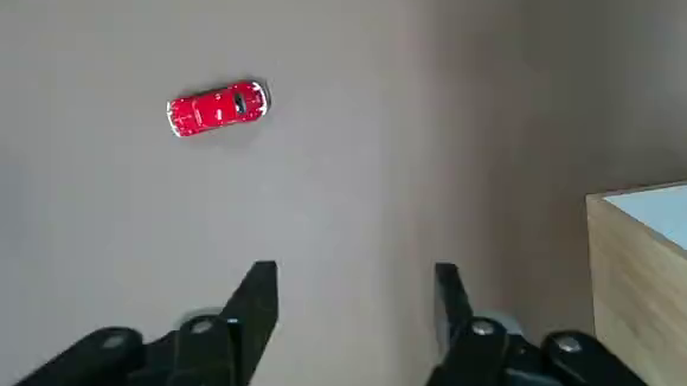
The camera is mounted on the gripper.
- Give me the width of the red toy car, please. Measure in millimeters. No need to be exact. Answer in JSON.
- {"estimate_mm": 40}
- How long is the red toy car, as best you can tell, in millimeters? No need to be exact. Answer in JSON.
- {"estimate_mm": 113}
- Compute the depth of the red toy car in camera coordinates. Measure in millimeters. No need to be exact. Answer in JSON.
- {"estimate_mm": 522}
